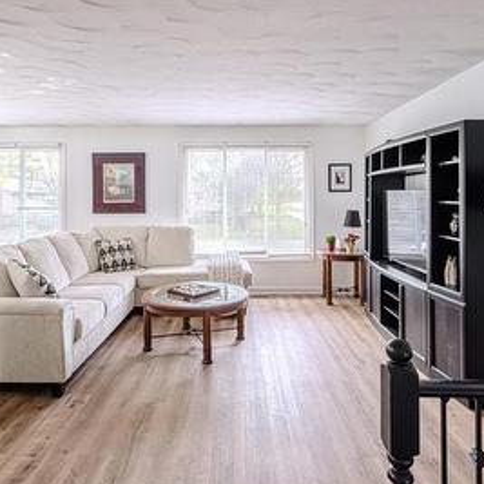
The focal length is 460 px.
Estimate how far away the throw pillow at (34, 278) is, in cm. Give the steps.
Endpoints: (10, 259), (44, 296)
Real size ~ 38.4 cm
Size in the image = sqrt((44 - 10)**2 + (296 - 259)**2) = 50 px
Depth = focal length * real size / size in the image = 460 * 38.4 / 50 = 353.3 cm
